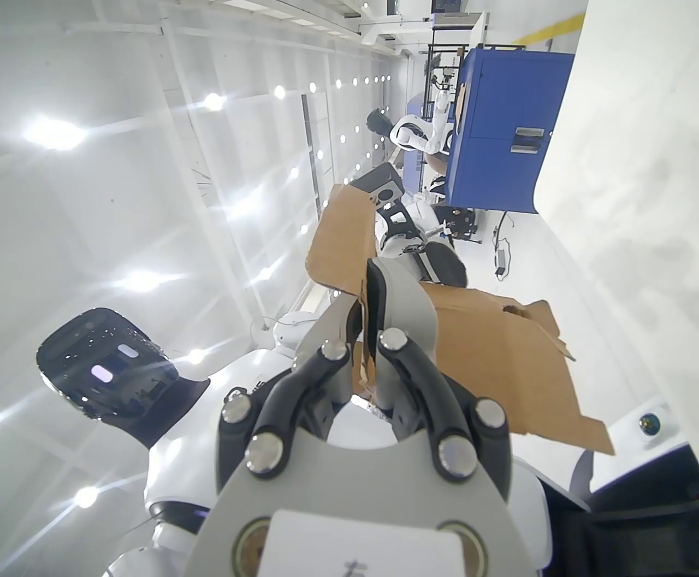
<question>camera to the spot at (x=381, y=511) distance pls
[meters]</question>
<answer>The depth is 0.051 m.</answer>
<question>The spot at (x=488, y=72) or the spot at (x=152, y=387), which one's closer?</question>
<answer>Pretty sure it's the spot at (x=152, y=387).</answer>
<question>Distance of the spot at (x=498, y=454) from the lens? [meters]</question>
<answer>I'd say 0.061 m.</answer>
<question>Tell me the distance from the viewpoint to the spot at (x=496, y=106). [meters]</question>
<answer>The spot at (x=496, y=106) sits about 1.050 m away.</answer>
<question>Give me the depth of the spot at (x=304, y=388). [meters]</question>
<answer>The depth is 0.075 m.</answer>
